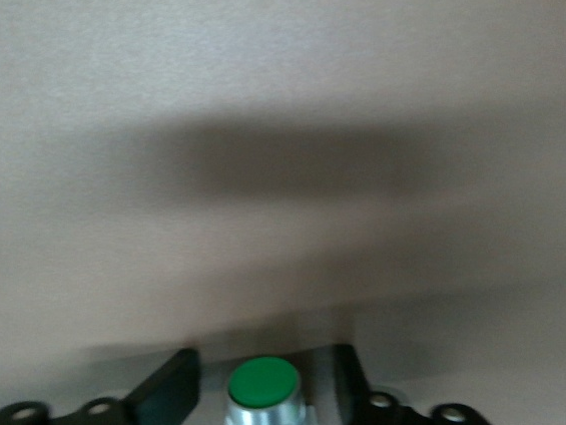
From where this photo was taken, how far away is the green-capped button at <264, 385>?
~0.137 m
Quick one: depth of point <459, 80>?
~0.123 m
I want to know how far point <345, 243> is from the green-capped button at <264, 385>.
~0.058 m
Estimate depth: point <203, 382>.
~0.149 m
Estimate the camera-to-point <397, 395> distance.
~0.156 m
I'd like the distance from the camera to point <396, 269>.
~0.140 m
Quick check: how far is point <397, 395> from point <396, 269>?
~0.057 m
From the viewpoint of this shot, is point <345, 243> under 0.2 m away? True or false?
True
